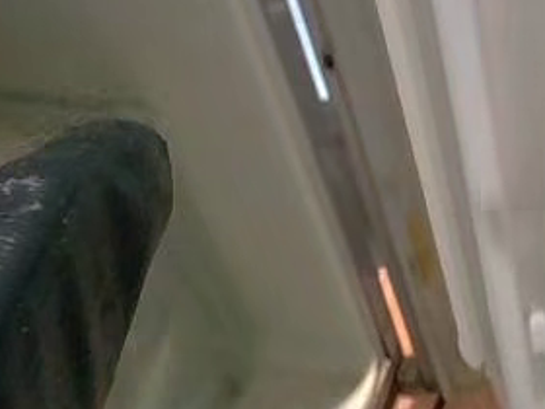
(1) How far does point x=532, y=322 lie from the point of view of this shot?
Solution: 34.8 cm
(2) Give the depth of point x=187, y=345 relative to the camera.
Solution: 51.3 cm
(3) Do you think point x=308, y=111 or point x=154, y=371 is closer to the camera?
Solution: point x=308, y=111
